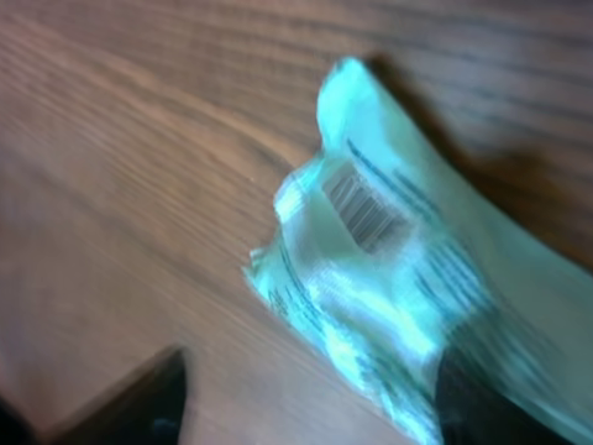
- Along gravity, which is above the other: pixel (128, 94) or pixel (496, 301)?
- pixel (496, 301)
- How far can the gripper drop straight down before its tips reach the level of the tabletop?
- 5.0 centimetres
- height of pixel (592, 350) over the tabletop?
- 1.8 centimetres
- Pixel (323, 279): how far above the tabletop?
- 3.4 centimetres
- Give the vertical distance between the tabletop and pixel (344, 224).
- 3.0 centimetres
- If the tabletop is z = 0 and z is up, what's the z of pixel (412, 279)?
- 3.3 centimetres
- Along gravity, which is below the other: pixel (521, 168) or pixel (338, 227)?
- pixel (521, 168)
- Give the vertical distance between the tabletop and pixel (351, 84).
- 1.9 centimetres
